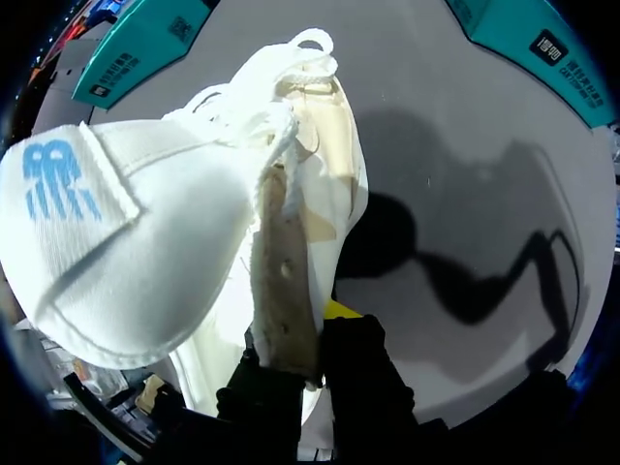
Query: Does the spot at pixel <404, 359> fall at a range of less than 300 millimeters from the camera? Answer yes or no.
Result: yes
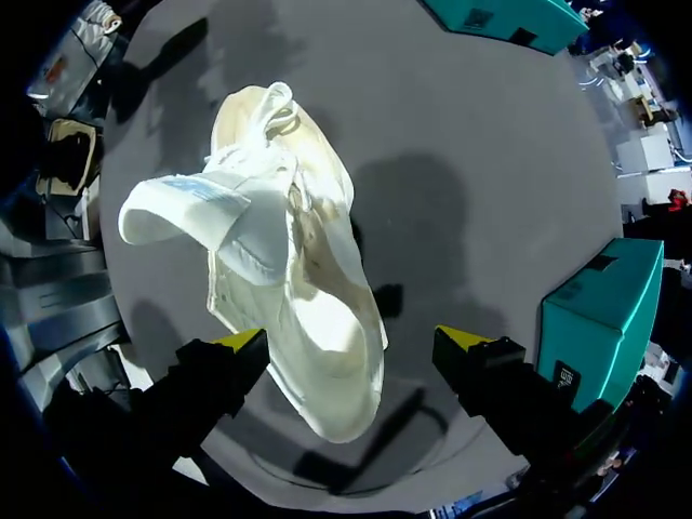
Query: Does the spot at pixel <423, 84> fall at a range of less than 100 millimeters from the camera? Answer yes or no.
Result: no
